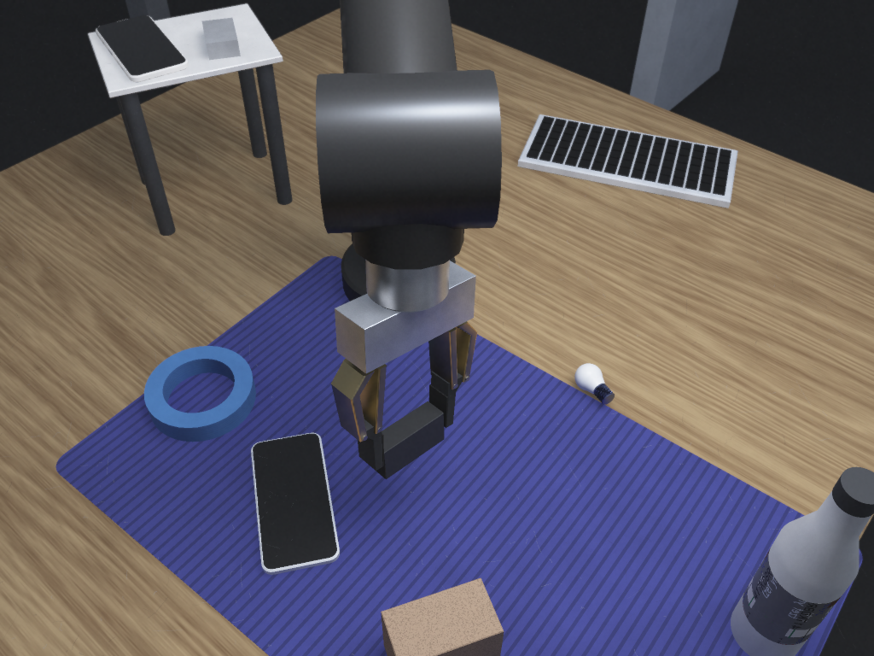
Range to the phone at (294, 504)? 813 mm
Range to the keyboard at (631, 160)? 1204 mm
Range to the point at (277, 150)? 1089 mm
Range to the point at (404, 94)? 529 mm
